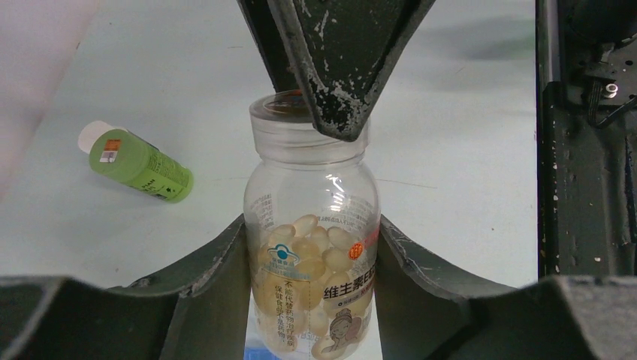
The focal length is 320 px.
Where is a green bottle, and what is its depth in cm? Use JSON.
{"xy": [125, 157], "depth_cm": 31.3}
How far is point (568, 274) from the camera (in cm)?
28.6
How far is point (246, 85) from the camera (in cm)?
44.2
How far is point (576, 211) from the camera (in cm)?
29.8
